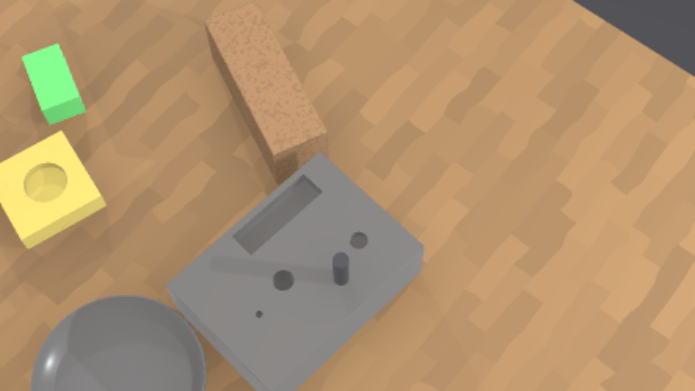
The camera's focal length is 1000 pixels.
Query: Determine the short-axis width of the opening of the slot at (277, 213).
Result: 2 cm.
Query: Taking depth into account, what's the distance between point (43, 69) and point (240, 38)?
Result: 16 cm.
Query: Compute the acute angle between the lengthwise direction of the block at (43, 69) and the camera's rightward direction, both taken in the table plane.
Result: 66°.
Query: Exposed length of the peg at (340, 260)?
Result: 3 cm.
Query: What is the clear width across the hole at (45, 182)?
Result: 3 cm.
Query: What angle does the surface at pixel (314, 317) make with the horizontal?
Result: 0°.
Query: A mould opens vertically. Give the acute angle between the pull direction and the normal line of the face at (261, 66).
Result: 0°.
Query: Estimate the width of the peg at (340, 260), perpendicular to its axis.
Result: 1 cm.
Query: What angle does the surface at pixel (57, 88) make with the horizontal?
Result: 0°.
